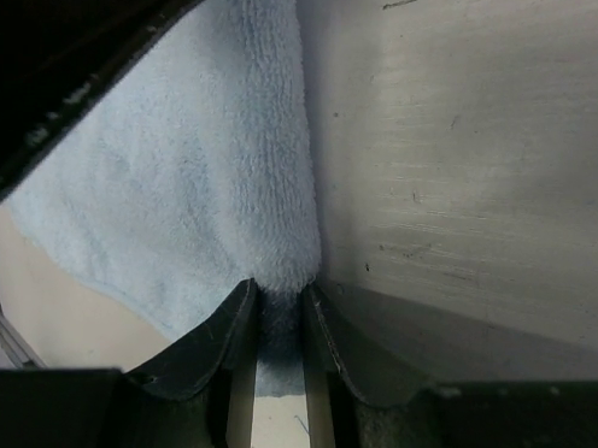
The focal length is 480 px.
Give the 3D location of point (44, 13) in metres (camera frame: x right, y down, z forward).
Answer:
(-0.032, -0.026, 0.058)

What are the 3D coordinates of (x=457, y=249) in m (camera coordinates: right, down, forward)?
(0.037, 0.006, 0.112)

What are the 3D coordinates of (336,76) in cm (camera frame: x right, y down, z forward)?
(1.0, -3.9, 12.6)

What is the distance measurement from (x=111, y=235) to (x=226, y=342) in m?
0.16

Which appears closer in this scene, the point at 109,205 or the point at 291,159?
the point at 291,159

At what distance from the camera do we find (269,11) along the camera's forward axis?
13.0 centimetres

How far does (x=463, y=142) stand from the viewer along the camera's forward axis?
0.10 meters

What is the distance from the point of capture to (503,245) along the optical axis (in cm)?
10.4

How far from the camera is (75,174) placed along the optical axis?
0.25 m

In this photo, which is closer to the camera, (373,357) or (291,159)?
(373,357)

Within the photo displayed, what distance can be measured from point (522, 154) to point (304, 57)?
0.07 metres

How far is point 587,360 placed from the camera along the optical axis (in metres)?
0.10

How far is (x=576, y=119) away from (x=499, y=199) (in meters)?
0.02

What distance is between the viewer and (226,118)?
0.485ft

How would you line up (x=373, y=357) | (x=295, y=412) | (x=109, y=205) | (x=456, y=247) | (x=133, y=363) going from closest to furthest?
(x=373, y=357)
(x=456, y=247)
(x=295, y=412)
(x=109, y=205)
(x=133, y=363)

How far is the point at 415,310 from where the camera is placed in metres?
0.12

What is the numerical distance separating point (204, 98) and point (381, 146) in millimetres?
64

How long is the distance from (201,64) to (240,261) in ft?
0.21

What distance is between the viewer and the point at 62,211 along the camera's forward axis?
0.28 metres

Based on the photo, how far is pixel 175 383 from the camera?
7.1cm

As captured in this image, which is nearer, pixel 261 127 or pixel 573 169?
pixel 573 169

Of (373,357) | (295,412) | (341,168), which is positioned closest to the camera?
(373,357)

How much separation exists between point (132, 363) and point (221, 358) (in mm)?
241
